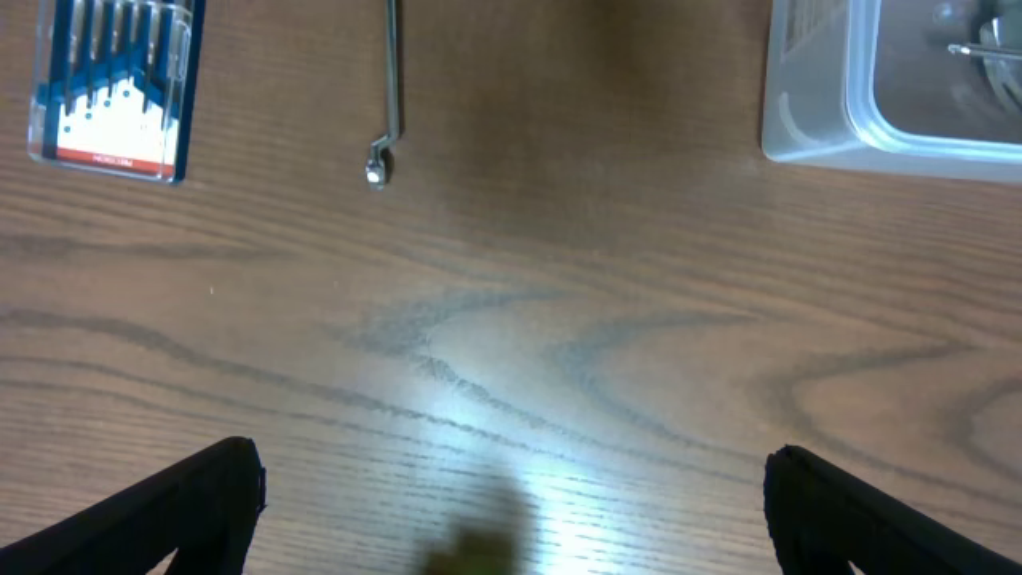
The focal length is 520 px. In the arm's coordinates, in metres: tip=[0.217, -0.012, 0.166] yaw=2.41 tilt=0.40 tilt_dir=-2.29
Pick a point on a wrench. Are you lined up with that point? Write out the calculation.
Wrench: pixel (377, 174)
Where the gripper would land: (514, 335)
Error right in the picture ≈ -0.071 m
Error up in the picture ≈ 0.082 m
Picture right, in the arm's axes = (cos(yaw), sin(yaw)) = (cos(2.41), sin(2.41)) = (-0.744, 0.668)
Picture up, in the arm's axes = (-sin(yaw), cos(yaw)) = (-0.668, -0.744)
Move = error right · picture right + error up · picture up = -0.071 · (-0.744, 0.668) + 0.082 · (-0.668, -0.744) = (-0.002, -0.108) m
New position = tip + move = (0.217, -0.012) + (-0.002, -0.108) = (0.215, -0.120) m
Distance to move = √((-0.002)² + (-0.108)²) = 0.108 m
Lined up (within 0.02 m)? 0.108 ≥ 0.02, so no
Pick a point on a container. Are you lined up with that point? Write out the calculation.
Container: pixel (850, 95)
Where the gripper would land: (514, 335)
Error right in the picture ≈ 0.110 m
Error up in the picture ≈ 0.095 m
Picture right, in the arm's axes = (cos(yaw), sin(yaw)) = (cos(2.41), sin(2.41)) = (-0.744, 0.668)
Picture up, in the arm's axes = (-sin(yaw), cos(yaw)) = (-0.668, -0.744)
Move = error right · picture right + error up · picture up = 0.110 · (-0.744, 0.668) + 0.095 · (-0.668, -0.744) = (-0.145, 0.003) m
New position = tip + move = (0.217, -0.012) + (-0.145, 0.003) = (0.072, -0.009) m
Distance to move = √((-0.145)² + 0.003²) = 0.145 m
Lined up (within 0.02 m)? 0.145 ≥ 0.02, so no
